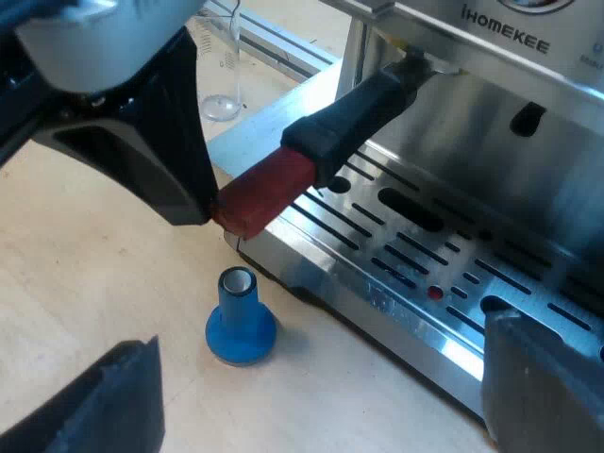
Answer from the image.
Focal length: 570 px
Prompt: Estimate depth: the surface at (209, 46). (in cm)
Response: Estimated at 52.2 centimetres.

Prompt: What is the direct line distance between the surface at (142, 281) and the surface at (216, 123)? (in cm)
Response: It comes to 20.4 centimetres.

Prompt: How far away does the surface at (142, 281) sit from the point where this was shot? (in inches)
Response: Roughly 17.7 inches.

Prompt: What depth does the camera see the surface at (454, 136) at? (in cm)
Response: The surface at (454, 136) sits about 42.7 centimetres away.

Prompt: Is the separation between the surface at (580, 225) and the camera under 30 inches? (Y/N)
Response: Y

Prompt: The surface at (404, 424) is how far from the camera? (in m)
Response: Somewhere near 0.385 metres.

